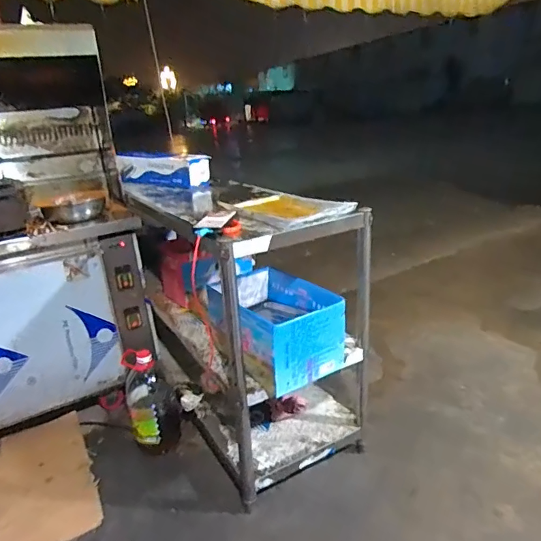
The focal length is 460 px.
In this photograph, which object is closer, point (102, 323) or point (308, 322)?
point (308, 322)

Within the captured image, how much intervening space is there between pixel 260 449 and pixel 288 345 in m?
0.43

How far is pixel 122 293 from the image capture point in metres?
1.64

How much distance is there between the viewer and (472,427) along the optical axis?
4.843 ft

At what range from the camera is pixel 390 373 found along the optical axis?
183.6 cm

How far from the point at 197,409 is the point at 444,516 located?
807 mm

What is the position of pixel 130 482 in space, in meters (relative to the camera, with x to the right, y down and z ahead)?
(-0.438, 0.664, 1.431)

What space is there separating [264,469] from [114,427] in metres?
0.75

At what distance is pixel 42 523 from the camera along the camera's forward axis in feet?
4.29

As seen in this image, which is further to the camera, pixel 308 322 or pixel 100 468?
pixel 100 468

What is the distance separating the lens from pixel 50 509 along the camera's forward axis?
52.95 inches

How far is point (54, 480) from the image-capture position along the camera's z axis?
4.713ft

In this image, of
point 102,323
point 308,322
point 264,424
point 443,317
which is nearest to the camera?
point 308,322

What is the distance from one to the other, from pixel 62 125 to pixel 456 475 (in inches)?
73.68

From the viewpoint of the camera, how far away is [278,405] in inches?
58.96

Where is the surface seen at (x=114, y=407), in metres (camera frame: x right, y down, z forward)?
(-0.596, 0.521, 1.743)

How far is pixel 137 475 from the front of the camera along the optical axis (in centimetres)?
145.9

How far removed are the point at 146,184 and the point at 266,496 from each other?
4.086 feet

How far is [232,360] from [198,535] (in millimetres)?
487

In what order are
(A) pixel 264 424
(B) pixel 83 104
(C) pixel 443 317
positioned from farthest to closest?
1. (C) pixel 443 317
2. (B) pixel 83 104
3. (A) pixel 264 424

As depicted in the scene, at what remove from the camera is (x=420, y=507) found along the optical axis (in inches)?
48.81

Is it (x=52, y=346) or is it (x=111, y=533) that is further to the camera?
(x=52, y=346)

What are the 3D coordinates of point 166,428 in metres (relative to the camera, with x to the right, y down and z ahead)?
(-0.346, 0.526, 1.524)
